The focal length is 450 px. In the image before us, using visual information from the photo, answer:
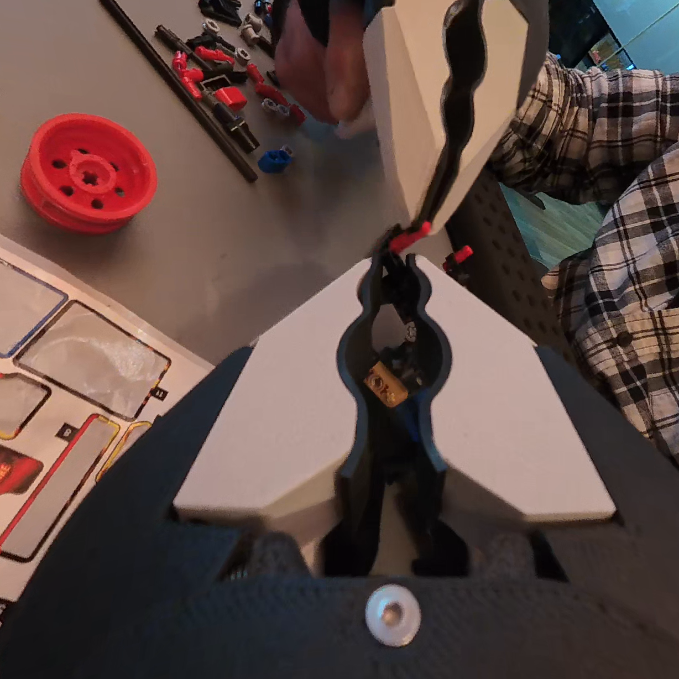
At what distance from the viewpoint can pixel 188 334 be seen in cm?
15.8

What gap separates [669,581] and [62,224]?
16.3 centimetres

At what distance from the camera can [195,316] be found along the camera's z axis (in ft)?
0.531

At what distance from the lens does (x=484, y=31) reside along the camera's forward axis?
142 millimetres

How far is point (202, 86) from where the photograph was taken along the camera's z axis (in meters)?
0.207

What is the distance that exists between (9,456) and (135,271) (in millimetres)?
63

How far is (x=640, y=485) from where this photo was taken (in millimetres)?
63

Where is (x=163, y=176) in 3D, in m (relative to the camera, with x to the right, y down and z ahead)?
(-0.066, -0.064, 0.177)

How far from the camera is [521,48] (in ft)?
0.502

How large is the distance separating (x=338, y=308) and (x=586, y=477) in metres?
0.063

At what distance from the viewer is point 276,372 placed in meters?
0.091

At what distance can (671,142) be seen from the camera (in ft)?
1.105

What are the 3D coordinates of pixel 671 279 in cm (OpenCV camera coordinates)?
(25.7, -4.7, 31.0)

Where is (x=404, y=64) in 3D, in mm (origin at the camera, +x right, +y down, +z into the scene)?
(20, -82, 125)

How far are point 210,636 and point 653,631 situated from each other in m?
0.048

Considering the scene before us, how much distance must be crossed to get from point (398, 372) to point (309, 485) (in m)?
0.099

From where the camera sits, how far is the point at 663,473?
0.064m
